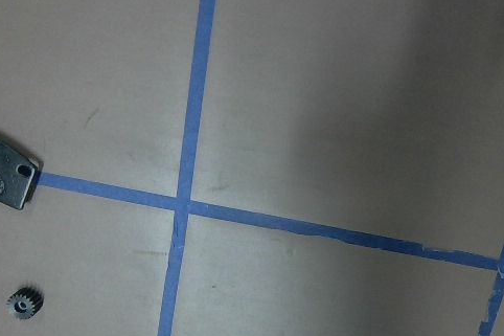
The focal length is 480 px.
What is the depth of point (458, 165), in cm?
34.0
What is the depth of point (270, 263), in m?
0.361
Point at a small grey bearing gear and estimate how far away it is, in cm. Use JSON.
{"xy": [26, 301], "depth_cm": 36.2}
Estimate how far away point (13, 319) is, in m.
0.376
